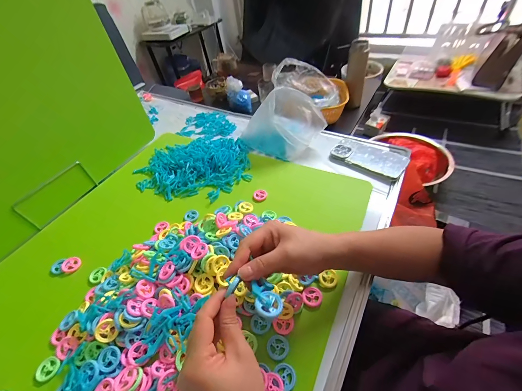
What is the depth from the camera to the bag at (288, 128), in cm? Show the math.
Edges: (308, 96), (257, 152)
Physical span parallel to the image plane ≈ 19.0 cm
Span in the image = √((308 - 257)² + (152 - 96)²) = 76 px
Focal length ≈ 250 px
Depth = focal length · physical span / span in the image = 250 · 19.0 / 76 = 62.5 cm
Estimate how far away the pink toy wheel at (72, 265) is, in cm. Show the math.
Edges: (61, 265), (81, 265)
Physical span parallel to the image plane ≈ 3.7 cm
Span in the image = 81 - 61 = 20 px
Depth = focal length · physical span / span in the image = 250 · 3.7 / 20 = 46.2 cm
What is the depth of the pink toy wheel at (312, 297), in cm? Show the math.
Edges: (312, 286), (312, 308)
Physical span parallel to the image plane ≈ 3.3 cm
Span in the image = 308 - 286 = 22 px
Depth = focal length · physical span / span in the image = 250 · 3.3 / 22 = 37.5 cm
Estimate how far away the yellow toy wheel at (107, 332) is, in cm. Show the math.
Edges: (106, 318), (106, 343)
Physical span parallel to the image plane ≈ 3.5 cm
Span in the image = 343 - 318 = 25 px
Depth = focal length · physical span / span in the image = 250 · 3.5 / 25 = 35.0 cm
